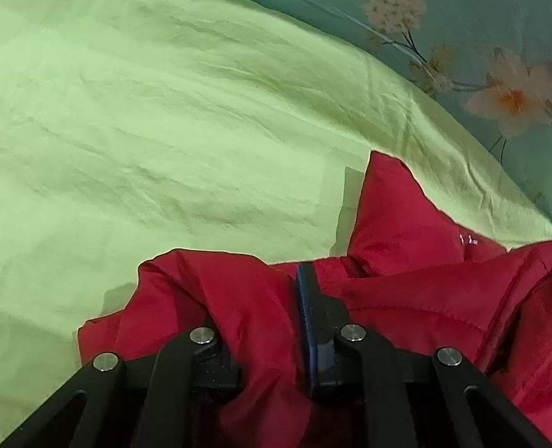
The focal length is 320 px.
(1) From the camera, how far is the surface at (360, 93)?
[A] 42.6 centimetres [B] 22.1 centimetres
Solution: [B] 22.1 centimetres
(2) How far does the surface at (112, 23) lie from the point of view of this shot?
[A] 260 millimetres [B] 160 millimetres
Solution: [B] 160 millimetres
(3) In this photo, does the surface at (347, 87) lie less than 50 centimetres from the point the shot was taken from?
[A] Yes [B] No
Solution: [A] Yes
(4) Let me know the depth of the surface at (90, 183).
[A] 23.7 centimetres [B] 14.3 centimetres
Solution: [B] 14.3 centimetres
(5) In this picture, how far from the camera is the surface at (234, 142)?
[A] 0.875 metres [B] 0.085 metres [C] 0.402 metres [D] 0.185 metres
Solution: [D] 0.185 metres
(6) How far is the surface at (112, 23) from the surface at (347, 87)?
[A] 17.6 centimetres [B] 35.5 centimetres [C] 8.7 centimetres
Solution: [A] 17.6 centimetres
